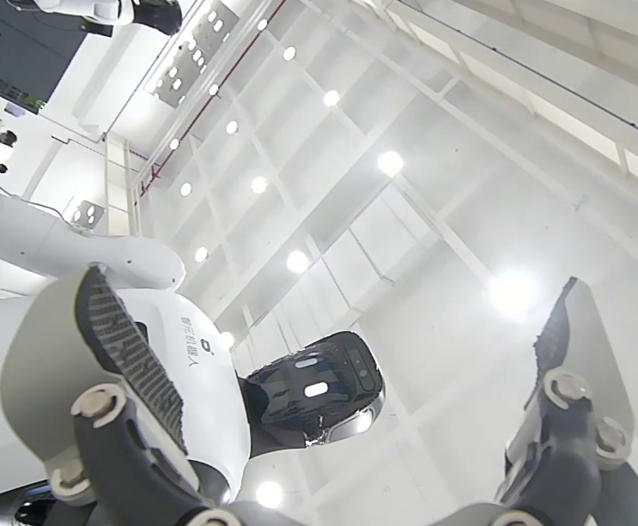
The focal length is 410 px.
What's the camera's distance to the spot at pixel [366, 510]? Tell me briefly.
Its depth is about 394 centimeters.
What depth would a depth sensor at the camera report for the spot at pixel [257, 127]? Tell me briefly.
751 centimeters.
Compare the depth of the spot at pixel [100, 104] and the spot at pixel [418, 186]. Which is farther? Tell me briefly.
The spot at pixel [100, 104] lies farther out.
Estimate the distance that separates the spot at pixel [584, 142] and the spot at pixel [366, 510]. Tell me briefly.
About 417 centimeters.
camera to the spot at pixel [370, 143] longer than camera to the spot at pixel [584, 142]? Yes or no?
yes
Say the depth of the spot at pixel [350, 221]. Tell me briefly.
Somewhere near 558 centimeters.
